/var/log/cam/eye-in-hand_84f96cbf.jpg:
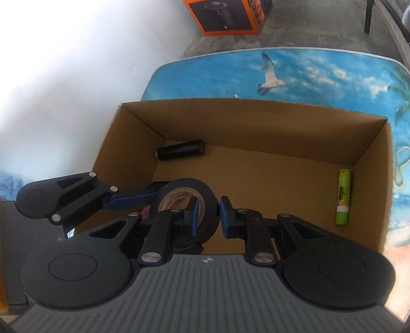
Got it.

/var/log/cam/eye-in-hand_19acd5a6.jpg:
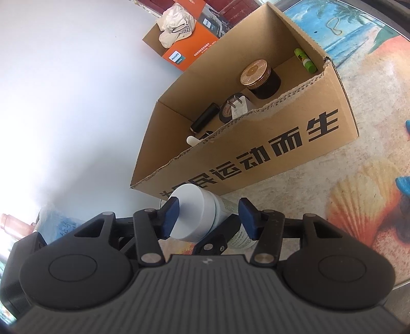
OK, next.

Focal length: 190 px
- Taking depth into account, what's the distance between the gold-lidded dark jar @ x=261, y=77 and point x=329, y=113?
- Roughly 6.4 inches.
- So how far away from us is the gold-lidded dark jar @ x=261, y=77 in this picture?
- Roughly 10.7 inches.
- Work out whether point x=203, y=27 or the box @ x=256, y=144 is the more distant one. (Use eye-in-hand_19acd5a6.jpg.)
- Point x=203, y=27.
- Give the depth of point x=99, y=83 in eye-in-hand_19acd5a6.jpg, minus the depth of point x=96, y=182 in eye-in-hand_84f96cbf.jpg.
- 32.5 inches.
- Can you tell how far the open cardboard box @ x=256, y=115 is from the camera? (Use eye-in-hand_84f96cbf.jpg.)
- Roughly 7.1 inches.
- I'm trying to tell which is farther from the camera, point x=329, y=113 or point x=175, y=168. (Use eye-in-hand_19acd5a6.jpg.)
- Point x=175, y=168.
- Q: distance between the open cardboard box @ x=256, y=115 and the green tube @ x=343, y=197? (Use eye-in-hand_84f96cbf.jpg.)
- Roughly 5.5 inches.
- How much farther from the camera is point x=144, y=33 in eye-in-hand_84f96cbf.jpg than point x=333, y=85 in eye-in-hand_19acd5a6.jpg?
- 30.4 inches.
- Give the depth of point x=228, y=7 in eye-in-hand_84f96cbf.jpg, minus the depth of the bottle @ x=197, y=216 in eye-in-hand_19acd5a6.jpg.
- 29.3 inches.
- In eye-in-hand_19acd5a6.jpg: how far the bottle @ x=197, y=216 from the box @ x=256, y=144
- Roughly 3.5 inches.
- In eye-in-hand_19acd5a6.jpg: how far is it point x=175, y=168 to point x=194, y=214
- Roughly 3.8 inches.
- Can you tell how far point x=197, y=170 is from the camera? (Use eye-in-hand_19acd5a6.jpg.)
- Roughly 8.9 inches.
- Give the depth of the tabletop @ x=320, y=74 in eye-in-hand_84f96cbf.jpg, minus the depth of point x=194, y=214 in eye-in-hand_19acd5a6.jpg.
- 4.9 inches.
